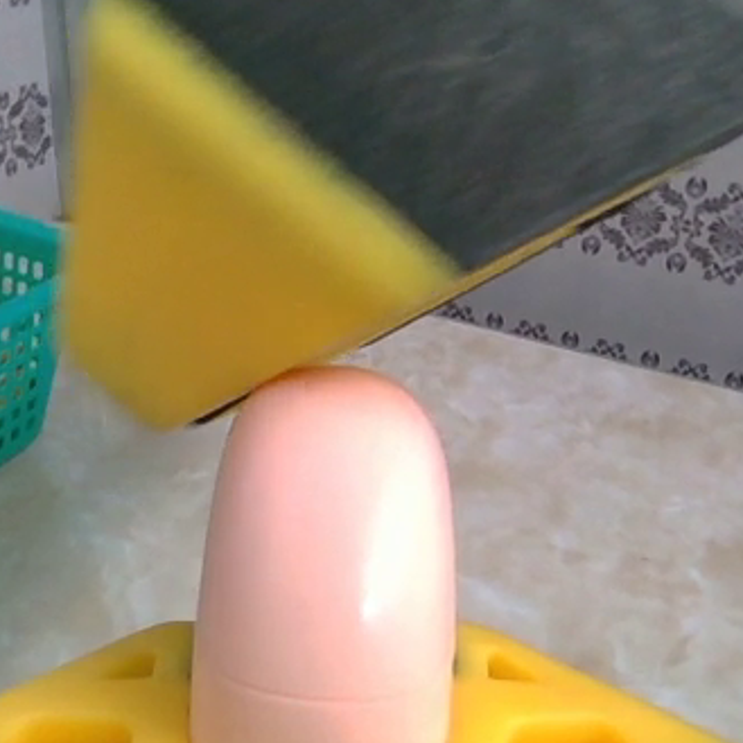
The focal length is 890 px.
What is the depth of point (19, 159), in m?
0.750
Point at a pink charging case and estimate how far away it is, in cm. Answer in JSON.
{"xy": [324, 617], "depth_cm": 6.1}
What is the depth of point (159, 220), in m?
0.074
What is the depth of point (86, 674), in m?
0.077
